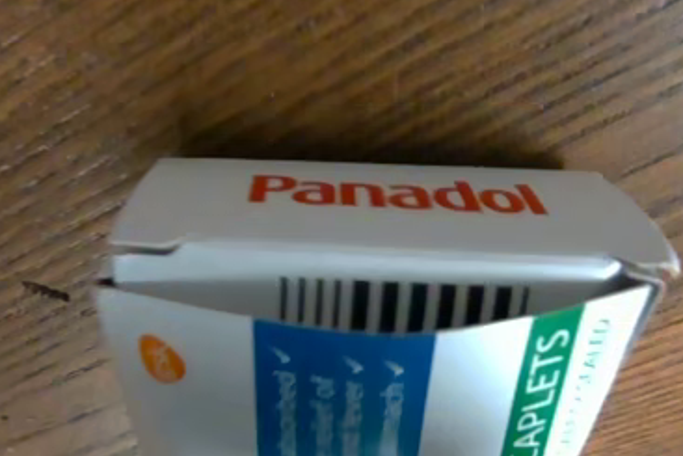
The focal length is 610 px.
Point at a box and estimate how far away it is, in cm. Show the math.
Position in the image: (374, 317)
Opposite edges: (119, 373), (608, 388)
Size in pixels = sqrt((608 - 119)^2 + (388 - 373)^2) = 489 px
Actual size: about 4.7 cm
Depth = focal length * actual size / size in pixels = 610 * 4.7 / 489 = 5.9 cm
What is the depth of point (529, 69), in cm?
6.9
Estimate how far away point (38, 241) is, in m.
0.081
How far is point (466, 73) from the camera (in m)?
0.069
